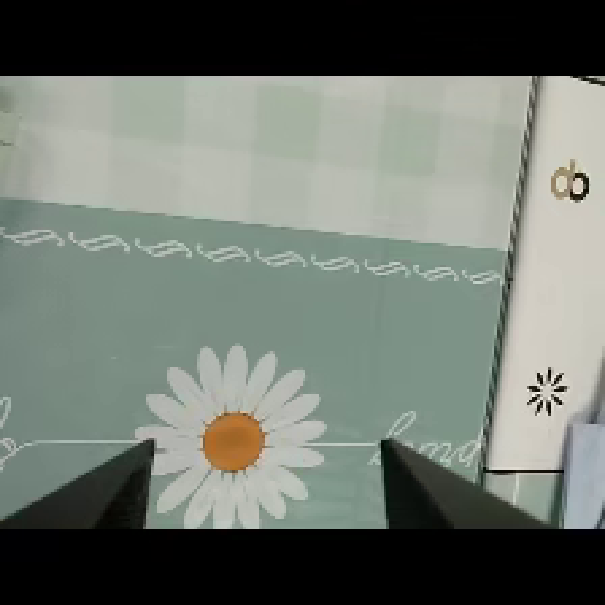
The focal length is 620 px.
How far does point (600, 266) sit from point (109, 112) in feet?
1.116

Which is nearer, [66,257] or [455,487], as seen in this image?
[455,487]

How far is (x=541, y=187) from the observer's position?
41.3cm

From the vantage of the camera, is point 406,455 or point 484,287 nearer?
point 406,455

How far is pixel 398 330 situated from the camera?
409 mm

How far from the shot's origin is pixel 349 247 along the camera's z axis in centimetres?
39.2

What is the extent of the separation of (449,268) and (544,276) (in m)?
0.067

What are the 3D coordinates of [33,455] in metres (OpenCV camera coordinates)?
(-0.130, 0.068, 0.354)

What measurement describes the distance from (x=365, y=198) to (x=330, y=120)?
2.06 inches

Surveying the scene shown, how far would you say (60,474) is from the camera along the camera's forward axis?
14.17 inches

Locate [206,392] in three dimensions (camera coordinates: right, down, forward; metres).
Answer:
(-0.034, 0.035, 0.378)

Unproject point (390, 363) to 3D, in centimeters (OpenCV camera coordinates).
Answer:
(8.5, 1.8, 41.1)

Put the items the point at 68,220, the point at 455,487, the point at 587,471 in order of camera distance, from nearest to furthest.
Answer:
1. the point at 455,487
2. the point at 68,220
3. the point at 587,471

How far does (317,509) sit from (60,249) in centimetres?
23.1

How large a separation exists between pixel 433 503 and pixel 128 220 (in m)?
0.255

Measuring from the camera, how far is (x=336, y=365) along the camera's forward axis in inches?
15.77

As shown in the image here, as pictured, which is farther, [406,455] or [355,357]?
[355,357]

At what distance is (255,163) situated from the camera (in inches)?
14.50

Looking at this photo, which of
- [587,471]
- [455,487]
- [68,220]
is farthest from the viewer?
[587,471]

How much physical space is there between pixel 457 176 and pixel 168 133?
18.9 centimetres

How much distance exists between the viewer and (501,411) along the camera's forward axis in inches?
16.96

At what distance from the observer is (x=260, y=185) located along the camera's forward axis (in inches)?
14.60

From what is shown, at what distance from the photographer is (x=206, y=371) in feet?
1.235
